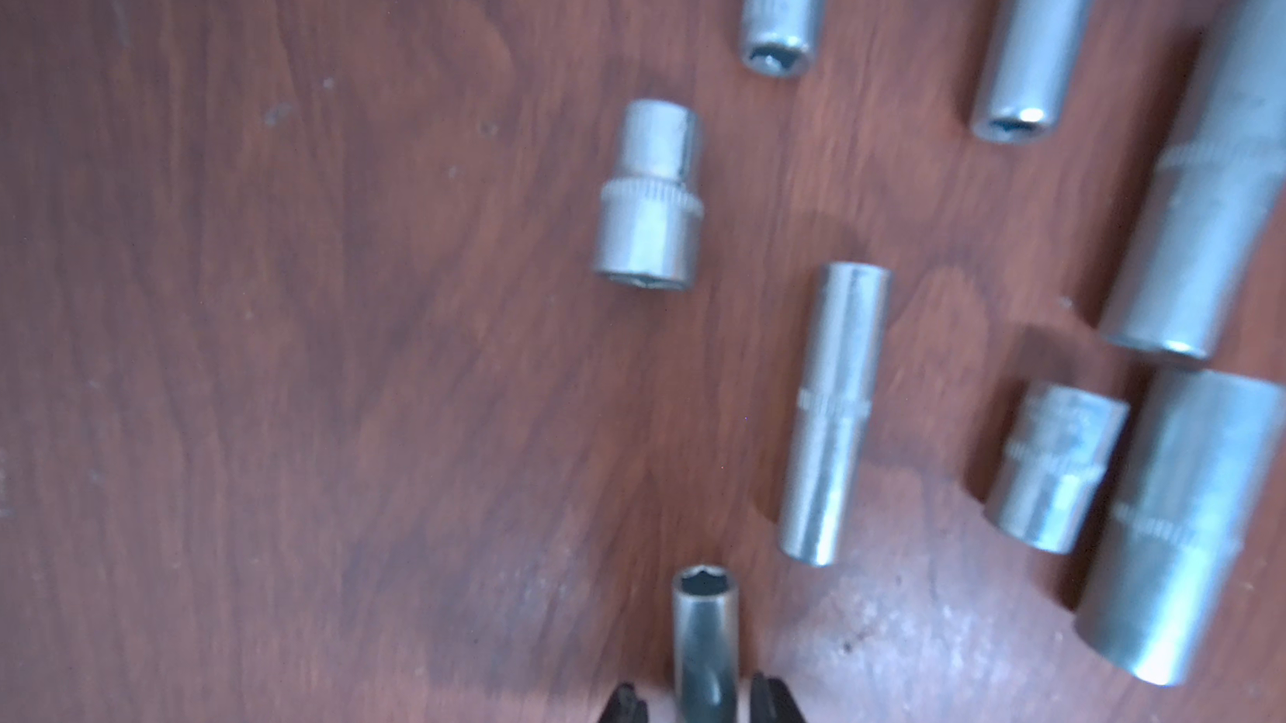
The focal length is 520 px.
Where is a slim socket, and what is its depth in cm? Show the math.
Pixel: (698, 624)
Endpoints: (675, 700), (737, 699)
Apparent size = sqrt((737 - 675)**2 + (700 - 699)**2) = 62 px
Real size ~ 1.1 cm
Depth = focal length * real size / apparent size = 520 * 1.1 / 62 = 9.2 cm
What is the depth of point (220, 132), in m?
0.09
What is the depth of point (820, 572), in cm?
9.9
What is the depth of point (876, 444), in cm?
9.4
